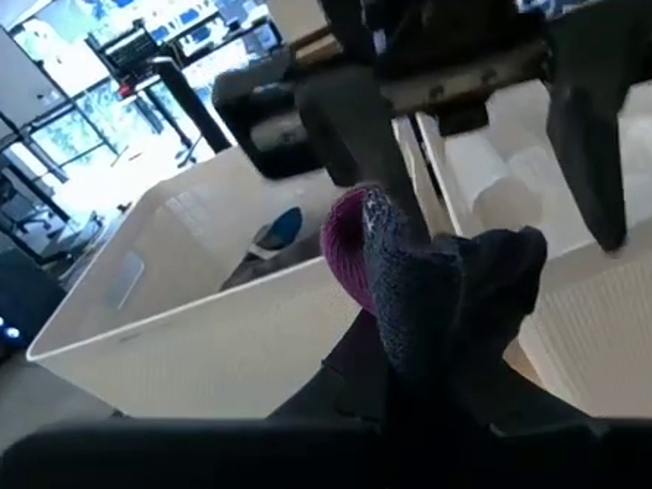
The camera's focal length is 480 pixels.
camera depth of the dark sock at (431, 289) = 0.08 m
the spot at (380, 270) range from camera = 0.08 m
depth to the spot at (186, 199) = 0.66 m
the spot at (135, 261) z distance from camera = 0.59 m
more distant: the spot at (214, 179) or the spot at (37, 277) = The spot at (37, 277)
depth order the spot at (21, 6) vs the spot at (627, 302) - farther = The spot at (21, 6)
d(the spot at (135, 261), the dark sock at (431, 289)) = 0.57 m
distance from the spot at (186, 199) to the spot at (380, 270) = 0.62 m
